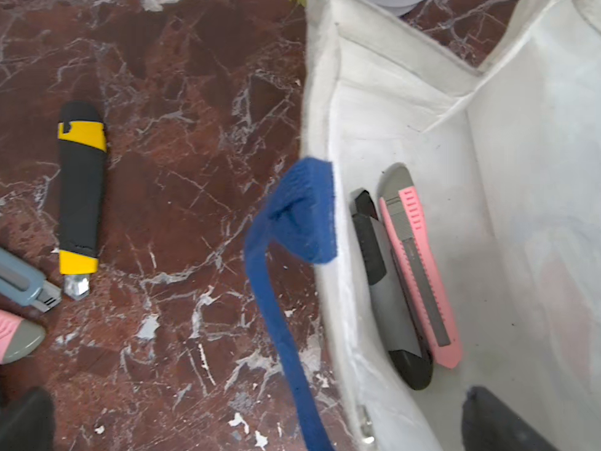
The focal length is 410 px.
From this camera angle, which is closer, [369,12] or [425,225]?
[369,12]

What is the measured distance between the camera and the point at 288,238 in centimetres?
15.3

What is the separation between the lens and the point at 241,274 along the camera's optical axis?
1.198ft

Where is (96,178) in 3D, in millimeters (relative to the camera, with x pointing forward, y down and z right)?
(337, -38, -176)

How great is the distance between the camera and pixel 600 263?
21.5 cm

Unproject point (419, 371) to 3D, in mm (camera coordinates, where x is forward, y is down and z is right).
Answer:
(364, 109, 94)

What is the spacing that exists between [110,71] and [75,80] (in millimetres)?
33

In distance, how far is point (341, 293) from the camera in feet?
0.557

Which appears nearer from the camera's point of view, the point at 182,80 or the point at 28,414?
the point at 28,414

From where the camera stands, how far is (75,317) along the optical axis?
13.23 inches

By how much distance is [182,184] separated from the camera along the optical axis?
366mm

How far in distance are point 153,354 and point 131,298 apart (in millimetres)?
47

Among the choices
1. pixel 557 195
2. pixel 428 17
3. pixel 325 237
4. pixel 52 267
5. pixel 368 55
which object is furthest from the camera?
pixel 428 17

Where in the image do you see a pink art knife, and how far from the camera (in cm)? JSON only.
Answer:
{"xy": [419, 267], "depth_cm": 37.6}

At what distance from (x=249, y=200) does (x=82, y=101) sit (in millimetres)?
179

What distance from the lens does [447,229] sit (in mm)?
390

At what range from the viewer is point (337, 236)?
160mm

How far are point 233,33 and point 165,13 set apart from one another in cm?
7.1
